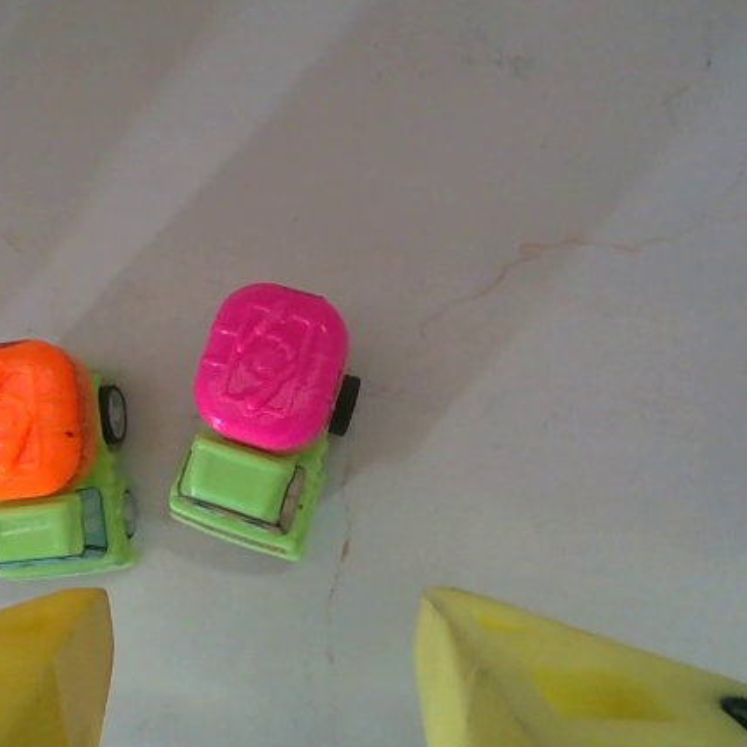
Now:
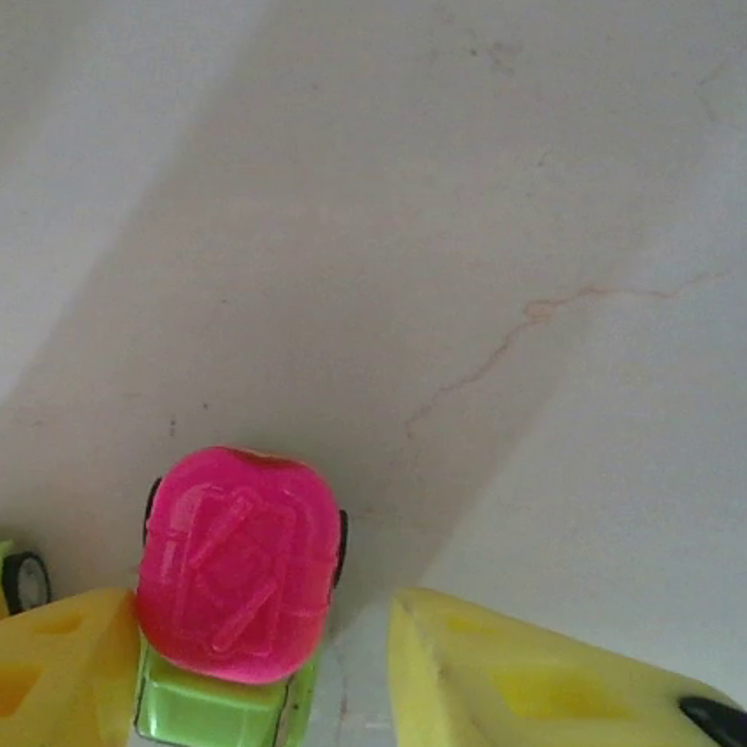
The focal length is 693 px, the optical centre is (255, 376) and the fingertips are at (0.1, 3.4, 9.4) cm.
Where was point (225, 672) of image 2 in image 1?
[252, 435]
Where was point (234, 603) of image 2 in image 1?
[264, 380]
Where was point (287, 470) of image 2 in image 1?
[313, 299]
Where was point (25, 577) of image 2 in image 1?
[112, 405]
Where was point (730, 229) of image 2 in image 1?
[683, 206]
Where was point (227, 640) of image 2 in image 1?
[257, 402]
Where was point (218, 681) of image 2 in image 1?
[246, 445]
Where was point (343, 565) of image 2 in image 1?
[353, 416]
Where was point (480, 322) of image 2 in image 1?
[485, 255]
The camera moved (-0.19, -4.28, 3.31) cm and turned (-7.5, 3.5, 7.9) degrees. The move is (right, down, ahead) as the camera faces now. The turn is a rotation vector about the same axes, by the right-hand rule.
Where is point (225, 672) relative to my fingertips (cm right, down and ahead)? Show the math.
Match in image 1: (252, 435)
Lens distortion: small
With the camera's turn undone = (252, 435) rotated by (7.5, -3.5, -7.9) degrees = (212, 347)
Shift in y = 347 - 672 = -325 px
Pixels from centre = 347 - 376 = -29 px
Depth = (focal length * move down - pixels from centre * move ahead) / shift = (693 * (-4.28) - (-29) * 3.31) / (-325) = (-2966.04 - (-95.99)) / (-325) = -2870.05 / (-325) = 8.8 cm
Right of the camera = (x - centre x) * depth / focal length = (225 - 255) * 8.8 / 693 = -0.4 cm
Down from the camera = (y - centre y) * depth / focal length = (672 - 376) * 8.8 / 693 = 3.8 cm
Offset = (right, down, depth) - fingertips = (-0.4, 3.8, 8.8) - (0.1, 3.4, 9.4) = (-0.5, 0.4, -0.6) cm
Between the fingers? yes
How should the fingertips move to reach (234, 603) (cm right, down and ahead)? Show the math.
Match in image 1: (264, 380)
Lens distortion: small
With the camera's turn undone = (264, 380) rotated by (7.5, -3.5, -7.9) degrees = (216, 291)
Shift in y = 291 - 603 = -312 px
Pixels from centre = 291 - 376 = -85 px
Depth = (focal length * move down - pixels from centre * move ahead) / shift = (693 * (-4.28) - (-85) * 3.31) / (-312) = (-2966.04 - (-281.35)) / (-312) = -2684.69 / (-312) = 8.6 cm
Right of the camera = (x - centre x) * depth / focal length = (234 - 255) * 8.6 / 693 = -0.3 cm
Down from the camera = (y - centre y) * depth / focal length = (603 - 376) * 8.6 / 693 = 2.8 cm
Offset = (right, down, depth) - fingertips = (-0.3, 2.8, 8.6) - (0.1, 3.4, 9.4) = (-0.4, -0.6, -0.8) cm
Between the fingers? yes
